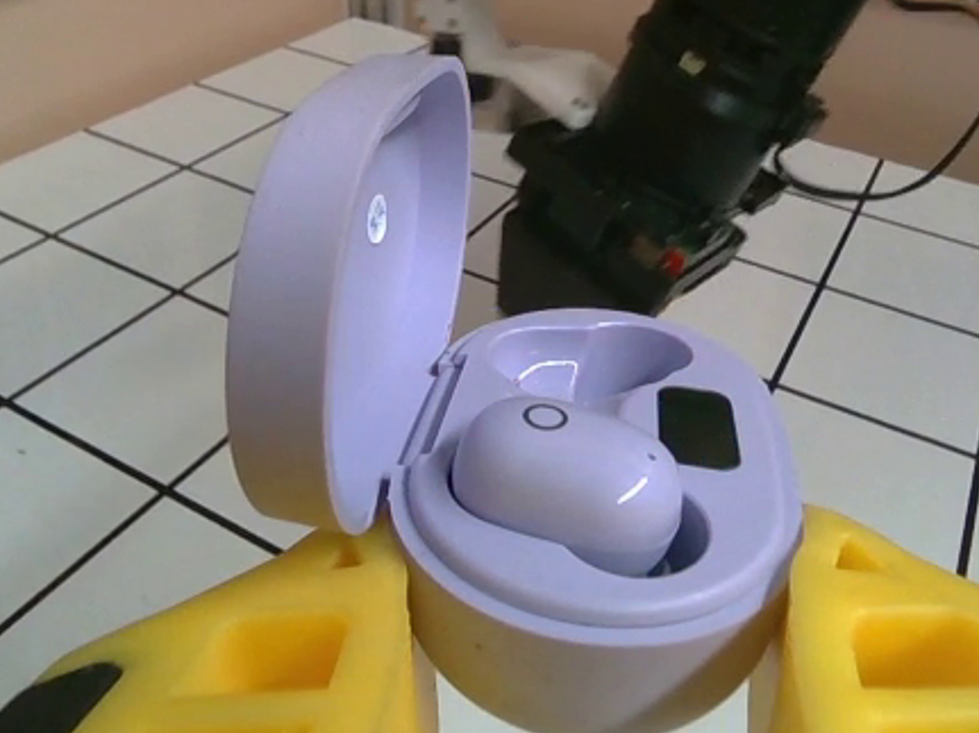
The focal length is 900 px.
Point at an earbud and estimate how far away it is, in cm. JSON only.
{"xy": [553, 470], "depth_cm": 7.7}
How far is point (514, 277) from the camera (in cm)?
30.6
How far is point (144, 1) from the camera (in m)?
0.66
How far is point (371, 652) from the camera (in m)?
0.07
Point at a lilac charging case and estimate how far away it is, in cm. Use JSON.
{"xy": [350, 391], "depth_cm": 8.8}
